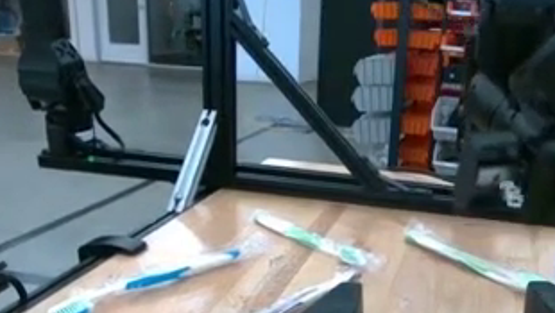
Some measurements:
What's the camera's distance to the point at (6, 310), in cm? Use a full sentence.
The point at (6, 310) appears at a camera distance of 48.4 centimetres.
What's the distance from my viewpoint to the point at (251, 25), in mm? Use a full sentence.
The point at (251, 25) lies at roughly 766 millimetres from the camera.
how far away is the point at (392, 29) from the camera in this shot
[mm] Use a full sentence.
The range from the camera to the point at (392, 29) is 2665 millimetres.
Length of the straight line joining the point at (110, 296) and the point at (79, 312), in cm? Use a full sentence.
The distance from the point at (110, 296) to the point at (79, 312) is 3.8 centimetres.
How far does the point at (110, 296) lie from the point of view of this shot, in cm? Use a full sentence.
The point at (110, 296) appears at a camera distance of 51.3 centimetres.
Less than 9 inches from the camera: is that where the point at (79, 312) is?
no
